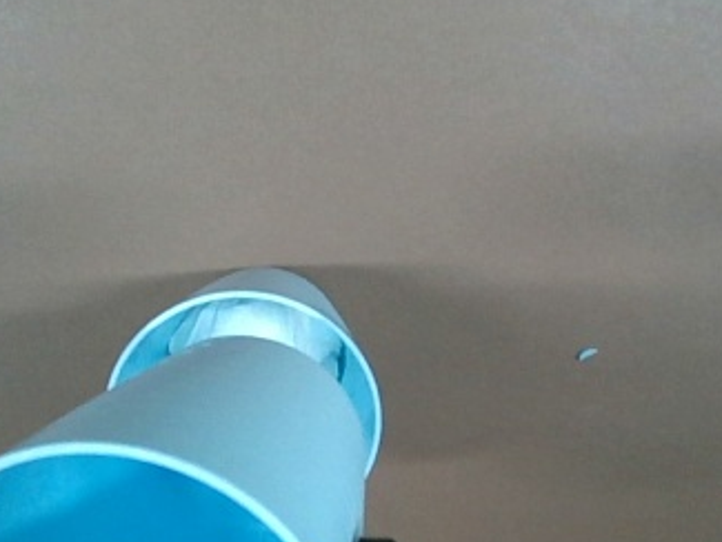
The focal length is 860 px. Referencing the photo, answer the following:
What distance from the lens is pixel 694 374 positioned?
1.069ft

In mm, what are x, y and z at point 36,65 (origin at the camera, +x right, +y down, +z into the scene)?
(-109, -69, 297)

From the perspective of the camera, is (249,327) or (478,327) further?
(478,327)

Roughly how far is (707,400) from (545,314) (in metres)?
0.075

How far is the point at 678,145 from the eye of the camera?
308 millimetres

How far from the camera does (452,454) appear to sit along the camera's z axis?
33.0 cm

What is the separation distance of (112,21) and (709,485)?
283mm

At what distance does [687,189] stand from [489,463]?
0.127 metres

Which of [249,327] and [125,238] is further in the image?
[125,238]

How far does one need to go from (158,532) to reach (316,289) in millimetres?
123

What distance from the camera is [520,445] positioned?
330 mm

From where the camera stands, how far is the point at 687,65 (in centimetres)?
30.2

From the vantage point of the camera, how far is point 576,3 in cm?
29.7

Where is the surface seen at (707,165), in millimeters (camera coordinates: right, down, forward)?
(127, -39, 309)

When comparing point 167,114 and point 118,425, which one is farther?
point 167,114

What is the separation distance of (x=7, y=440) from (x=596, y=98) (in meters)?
0.249

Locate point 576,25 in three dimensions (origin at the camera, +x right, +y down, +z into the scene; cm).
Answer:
(7.5, -8.5, 29.8)

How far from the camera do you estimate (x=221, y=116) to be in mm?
302

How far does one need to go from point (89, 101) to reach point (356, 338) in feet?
0.409

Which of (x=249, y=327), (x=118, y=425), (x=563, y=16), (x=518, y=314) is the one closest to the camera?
(x=118, y=425)

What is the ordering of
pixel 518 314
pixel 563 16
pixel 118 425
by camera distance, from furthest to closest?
pixel 518 314, pixel 563 16, pixel 118 425

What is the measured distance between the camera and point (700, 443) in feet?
1.088

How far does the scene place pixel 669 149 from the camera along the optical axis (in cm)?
30.8
